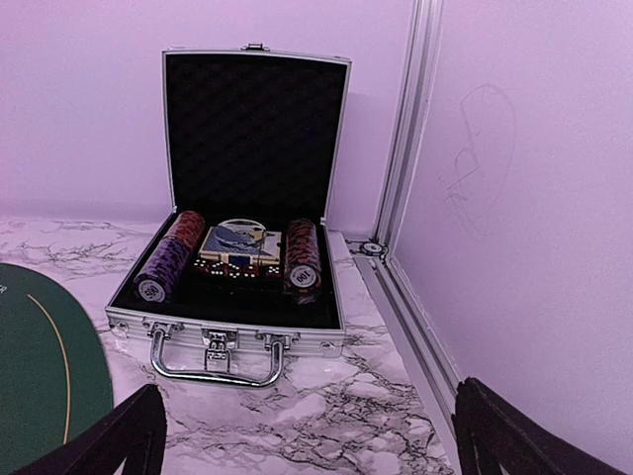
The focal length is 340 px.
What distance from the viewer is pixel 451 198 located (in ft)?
1.149

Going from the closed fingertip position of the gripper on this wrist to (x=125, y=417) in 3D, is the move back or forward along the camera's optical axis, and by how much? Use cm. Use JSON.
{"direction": "back", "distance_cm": 2.3}

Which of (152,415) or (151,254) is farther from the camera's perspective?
(151,254)

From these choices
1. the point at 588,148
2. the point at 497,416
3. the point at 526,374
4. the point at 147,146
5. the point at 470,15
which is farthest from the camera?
the point at 147,146

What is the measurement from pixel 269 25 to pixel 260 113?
123mm

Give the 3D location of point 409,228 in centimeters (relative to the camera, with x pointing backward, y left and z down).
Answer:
(-44.5, -13.6, -1.0)

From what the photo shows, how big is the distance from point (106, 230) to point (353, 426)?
408mm

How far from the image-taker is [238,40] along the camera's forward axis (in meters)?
0.365

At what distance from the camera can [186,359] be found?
0.255 metres

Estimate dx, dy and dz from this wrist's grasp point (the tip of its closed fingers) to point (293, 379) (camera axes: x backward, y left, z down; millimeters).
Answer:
(-161, 13, 63)

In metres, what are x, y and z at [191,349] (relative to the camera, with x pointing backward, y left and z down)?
(-0.264, 0.098, 0.096)

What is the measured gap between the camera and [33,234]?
0.386 m

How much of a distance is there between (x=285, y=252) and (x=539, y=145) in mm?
271

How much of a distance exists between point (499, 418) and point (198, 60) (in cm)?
37.6

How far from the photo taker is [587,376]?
0.169 m

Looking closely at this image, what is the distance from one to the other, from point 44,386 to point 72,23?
1.400ft

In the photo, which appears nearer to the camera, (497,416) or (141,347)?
(497,416)

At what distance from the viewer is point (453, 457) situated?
0.195m

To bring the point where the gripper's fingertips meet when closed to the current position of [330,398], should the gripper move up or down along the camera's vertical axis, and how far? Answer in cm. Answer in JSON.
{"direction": "down", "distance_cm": 7.3}

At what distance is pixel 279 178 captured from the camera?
15.80 inches

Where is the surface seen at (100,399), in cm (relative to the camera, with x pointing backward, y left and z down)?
(-20.0, 15.4, 12.1)

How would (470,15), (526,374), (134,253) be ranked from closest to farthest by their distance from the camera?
(526,374)
(470,15)
(134,253)

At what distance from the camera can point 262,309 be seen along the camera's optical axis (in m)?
0.305

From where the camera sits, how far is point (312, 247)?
0.360 m

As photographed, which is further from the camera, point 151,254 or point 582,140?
point 151,254

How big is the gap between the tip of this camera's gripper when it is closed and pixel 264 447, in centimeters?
14.1

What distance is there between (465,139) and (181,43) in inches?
13.86
